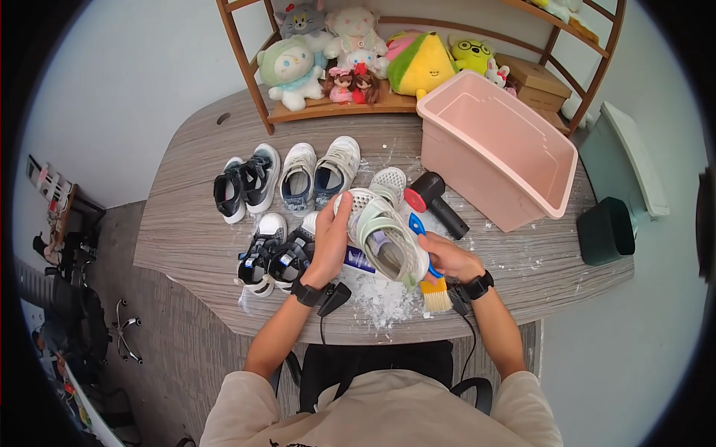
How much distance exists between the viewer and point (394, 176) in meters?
0.468

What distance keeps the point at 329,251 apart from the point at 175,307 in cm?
163.0

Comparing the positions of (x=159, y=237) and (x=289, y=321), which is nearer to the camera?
(x=289, y=321)

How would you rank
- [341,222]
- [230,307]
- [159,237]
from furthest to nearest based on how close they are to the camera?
1. [159,237]
2. [230,307]
3. [341,222]

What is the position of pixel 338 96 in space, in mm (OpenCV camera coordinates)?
(-68, -335, 529)

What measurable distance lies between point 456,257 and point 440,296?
0.073m

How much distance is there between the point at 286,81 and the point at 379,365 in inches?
29.63

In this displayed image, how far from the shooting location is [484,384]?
473 mm

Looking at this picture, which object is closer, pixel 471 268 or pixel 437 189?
pixel 471 268

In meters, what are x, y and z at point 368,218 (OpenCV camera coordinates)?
(0.005, -0.009, 0.325)

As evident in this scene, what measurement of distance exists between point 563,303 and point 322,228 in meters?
0.594

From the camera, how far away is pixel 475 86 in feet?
1.351

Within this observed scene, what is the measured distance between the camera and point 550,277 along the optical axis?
41.0 centimetres

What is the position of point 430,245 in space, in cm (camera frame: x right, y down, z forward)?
(9.2, 2.9, 31.2)

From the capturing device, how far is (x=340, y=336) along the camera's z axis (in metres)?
0.403

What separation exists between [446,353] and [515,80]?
85.1 centimetres

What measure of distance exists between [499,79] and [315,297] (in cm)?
69.4

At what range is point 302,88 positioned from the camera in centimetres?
51.4

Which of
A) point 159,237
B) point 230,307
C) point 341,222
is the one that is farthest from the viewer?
point 159,237

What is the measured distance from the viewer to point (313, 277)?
34.2cm

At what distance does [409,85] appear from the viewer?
489 millimetres

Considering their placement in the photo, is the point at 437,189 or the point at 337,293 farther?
the point at 437,189

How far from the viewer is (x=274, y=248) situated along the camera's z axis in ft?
1.373
